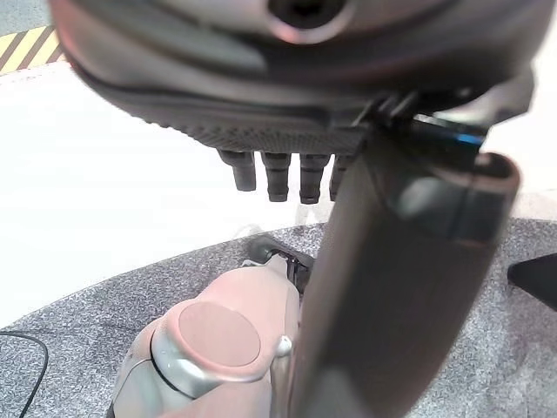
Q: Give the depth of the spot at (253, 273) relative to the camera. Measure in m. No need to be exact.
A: 0.29
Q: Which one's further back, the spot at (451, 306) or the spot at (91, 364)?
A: spot at (91, 364)
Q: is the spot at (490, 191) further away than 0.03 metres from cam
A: yes
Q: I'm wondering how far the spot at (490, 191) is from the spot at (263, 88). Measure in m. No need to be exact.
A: 0.06
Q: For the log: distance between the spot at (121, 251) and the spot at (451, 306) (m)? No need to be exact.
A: 0.57
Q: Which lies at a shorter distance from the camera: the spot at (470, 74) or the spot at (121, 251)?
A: spot at (470, 74)
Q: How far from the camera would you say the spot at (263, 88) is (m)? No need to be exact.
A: 0.06
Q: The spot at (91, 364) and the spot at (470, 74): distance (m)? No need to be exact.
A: 0.68
